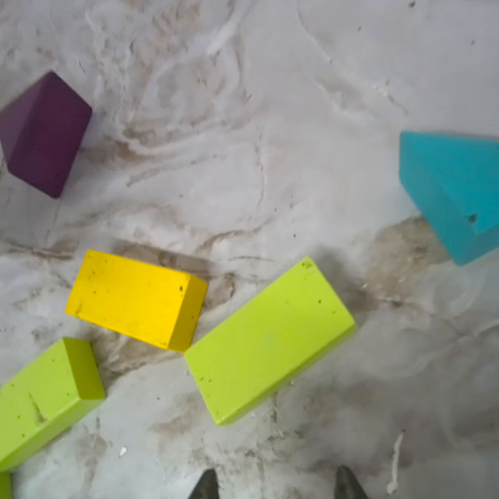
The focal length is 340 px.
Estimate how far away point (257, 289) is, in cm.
14.4
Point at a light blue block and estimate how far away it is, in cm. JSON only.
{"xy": [488, 188], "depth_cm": 9.8}
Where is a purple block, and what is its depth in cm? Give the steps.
Position in the image: (42, 123)
Edge pixels: (16, 176), (69, 86)
Apparent size = sqrt((69 - 16)^2 + (176 - 86)^2) = 104 px
Actual size ≈ 5.6 cm
Depth = focal length * actual size / apparent size = 340 * 5.6 / 104 = 18.3 cm
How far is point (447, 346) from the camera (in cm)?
11.7
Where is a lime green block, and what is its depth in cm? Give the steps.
Position in the image: (289, 325)
Edge pixels: (201, 391), (333, 292)
Apparent size = sqrt((333 - 201)^2 + (391 - 292)^2) = 165 px
Actual size ≈ 5.8 cm
Depth = focal length * actual size / apparent size = 340 * 5.8 / 165 = 12.0 cm
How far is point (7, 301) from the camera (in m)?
0.190
